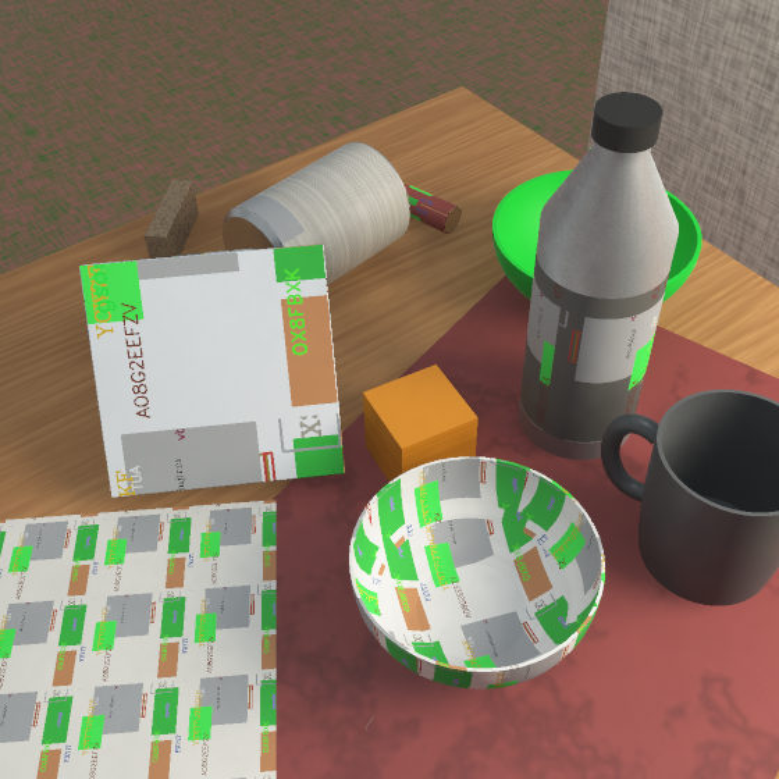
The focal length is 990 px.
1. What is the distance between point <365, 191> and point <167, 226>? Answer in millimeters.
142mm
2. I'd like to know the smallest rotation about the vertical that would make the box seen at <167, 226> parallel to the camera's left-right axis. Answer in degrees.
82 deg
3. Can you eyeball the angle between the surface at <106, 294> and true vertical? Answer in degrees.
36 deg
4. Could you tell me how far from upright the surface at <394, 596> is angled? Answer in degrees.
52 deg
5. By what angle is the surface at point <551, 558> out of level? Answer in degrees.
46 deg
